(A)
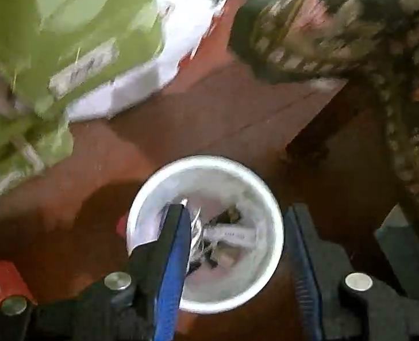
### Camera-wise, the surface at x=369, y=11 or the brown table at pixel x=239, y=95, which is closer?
The surface at x=369, y=11 sits closer.

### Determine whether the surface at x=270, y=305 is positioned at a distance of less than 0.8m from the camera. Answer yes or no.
Yes.

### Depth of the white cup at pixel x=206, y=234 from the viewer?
About 0.557m.

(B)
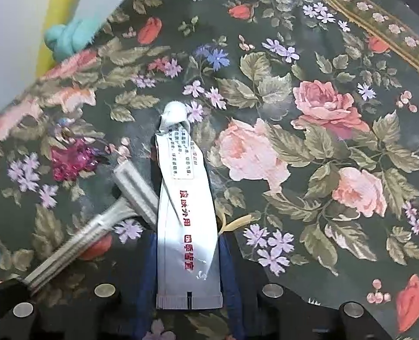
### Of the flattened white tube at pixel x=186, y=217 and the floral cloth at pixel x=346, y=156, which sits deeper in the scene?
I'd go with the floral cloth.

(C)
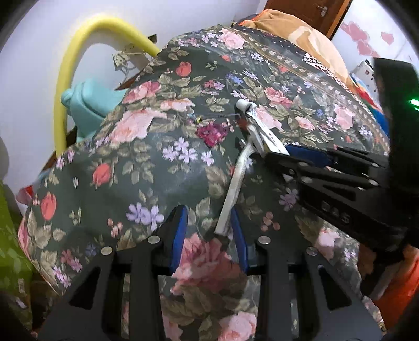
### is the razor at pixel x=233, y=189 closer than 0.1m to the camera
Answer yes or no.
No.

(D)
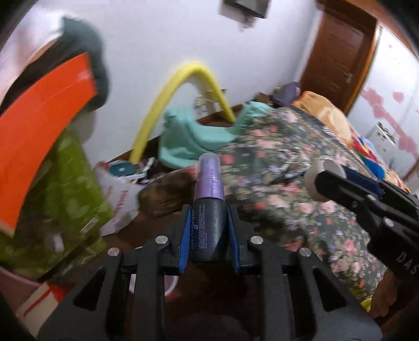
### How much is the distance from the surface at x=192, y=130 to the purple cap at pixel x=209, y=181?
It comes to 0.692m.

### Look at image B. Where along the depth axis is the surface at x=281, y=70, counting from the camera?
Depth: 0.176m.

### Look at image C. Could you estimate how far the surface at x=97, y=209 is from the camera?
Estimated at 0.109m.

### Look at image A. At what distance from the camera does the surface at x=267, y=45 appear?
Looks like 0.320m.

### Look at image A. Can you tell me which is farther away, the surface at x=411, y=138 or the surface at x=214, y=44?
I think the surface at x=214, y=44.

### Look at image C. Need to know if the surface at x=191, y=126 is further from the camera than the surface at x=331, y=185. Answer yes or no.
Yes.

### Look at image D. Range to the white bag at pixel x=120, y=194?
That's 0.581m.

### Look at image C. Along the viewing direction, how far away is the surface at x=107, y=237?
Roughly 0.106m.

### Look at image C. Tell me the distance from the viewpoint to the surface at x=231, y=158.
The camera is 0.153m from the surface at x=231, y=158.

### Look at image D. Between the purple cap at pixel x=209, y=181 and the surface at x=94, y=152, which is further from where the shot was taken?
That would be the surface at x=94, y=152.

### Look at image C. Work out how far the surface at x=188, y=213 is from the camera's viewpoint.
It's roughly 0.124m from the lens.

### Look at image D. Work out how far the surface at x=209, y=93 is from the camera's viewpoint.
Estimated at 1.057m.

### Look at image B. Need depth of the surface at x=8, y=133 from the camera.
0.139m.

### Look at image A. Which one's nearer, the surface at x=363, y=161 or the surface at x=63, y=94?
Going with the surface at x=63, y=94.

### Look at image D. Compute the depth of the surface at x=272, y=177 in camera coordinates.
That's 0.351m.

